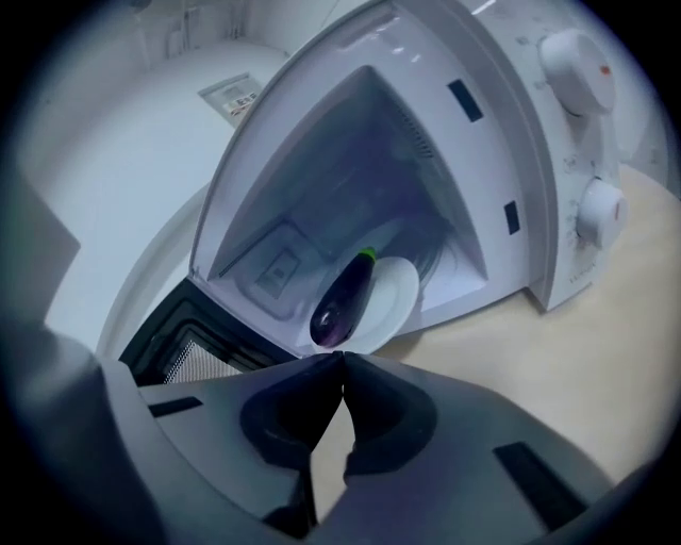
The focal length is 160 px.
dark purple eggplant pixel ... x=344, y=300
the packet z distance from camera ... Not in view
